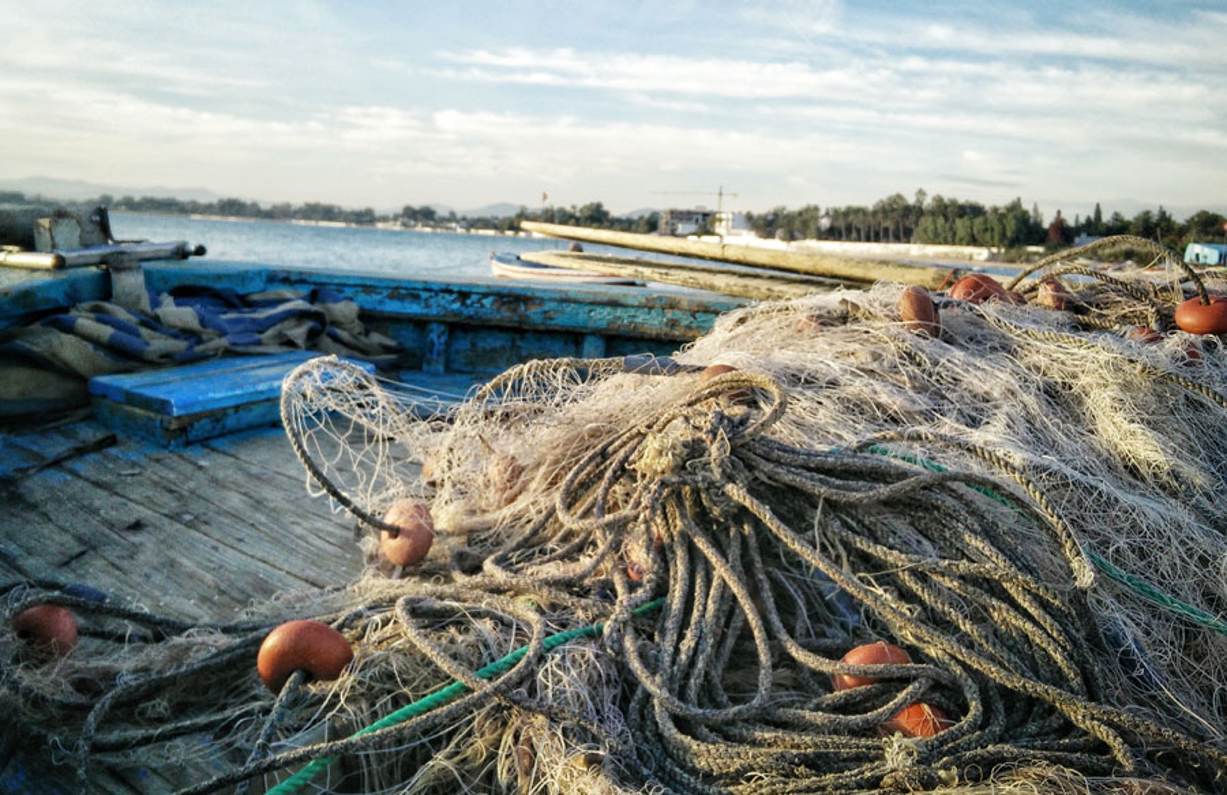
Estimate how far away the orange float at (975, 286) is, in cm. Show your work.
Opposite edges: (949, 295), (1009, 295)
True size: about 24.0 cm
Apparent size = 1009 - 949 = 60 px
Focal length: about 810 px
Distance = focal length * true size / apparent size = 810 * 24.0 / 60 = 324.0 cm
